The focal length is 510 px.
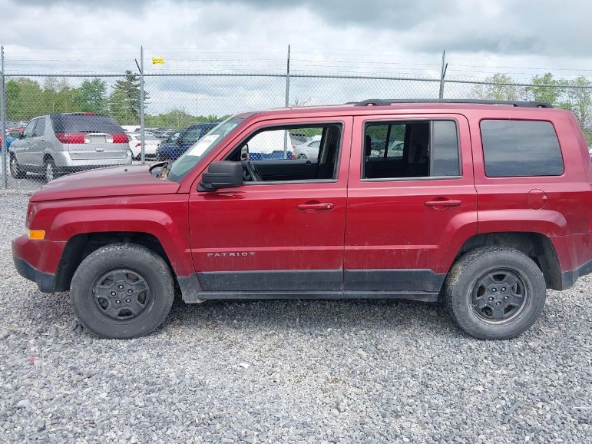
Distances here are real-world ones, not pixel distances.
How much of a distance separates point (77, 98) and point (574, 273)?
38.0 ft

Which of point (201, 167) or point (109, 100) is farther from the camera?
point (109, 100)

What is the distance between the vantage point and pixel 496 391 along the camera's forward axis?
336 centimetres

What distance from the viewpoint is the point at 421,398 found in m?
3.26

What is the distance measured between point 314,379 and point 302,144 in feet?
17.6

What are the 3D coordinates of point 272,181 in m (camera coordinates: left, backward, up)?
(0.18, -3.91, 0.31)

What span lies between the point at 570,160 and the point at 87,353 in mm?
3987

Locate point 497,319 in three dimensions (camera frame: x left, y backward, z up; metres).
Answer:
(-1.64, -4.09, -0.80)

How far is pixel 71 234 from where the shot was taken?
3.84 metres

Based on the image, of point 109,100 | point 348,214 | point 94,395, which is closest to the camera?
point 94,395

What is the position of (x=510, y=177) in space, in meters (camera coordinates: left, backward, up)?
(-1.68, -3.92, 0.35)

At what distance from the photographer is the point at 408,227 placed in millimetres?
3879

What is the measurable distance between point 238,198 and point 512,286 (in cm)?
230

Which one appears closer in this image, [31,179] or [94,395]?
[94,395]

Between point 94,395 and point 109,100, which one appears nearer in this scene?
point 94,395

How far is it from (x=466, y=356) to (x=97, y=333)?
2.85 metres

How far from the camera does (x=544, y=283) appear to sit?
399 centimetres

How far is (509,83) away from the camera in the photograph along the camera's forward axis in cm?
910

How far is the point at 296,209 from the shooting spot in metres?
3.84

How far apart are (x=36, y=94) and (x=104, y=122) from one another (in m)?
2.04

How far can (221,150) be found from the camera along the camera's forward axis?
394 centimetres

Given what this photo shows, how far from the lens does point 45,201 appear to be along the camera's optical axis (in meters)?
3.90

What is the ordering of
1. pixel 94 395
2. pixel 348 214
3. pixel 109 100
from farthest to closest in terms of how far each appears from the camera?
pixel 109 100 → pixel 348 214 → pixel 94 395
